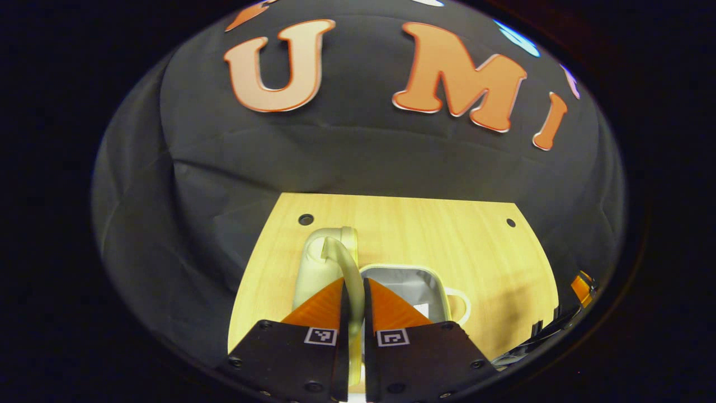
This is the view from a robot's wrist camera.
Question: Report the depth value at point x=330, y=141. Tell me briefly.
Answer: The camera sees point x=330, y=141 at a depth of 49.8 cm.

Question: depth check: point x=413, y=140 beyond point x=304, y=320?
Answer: Yep.

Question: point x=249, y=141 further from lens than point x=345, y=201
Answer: Nope.

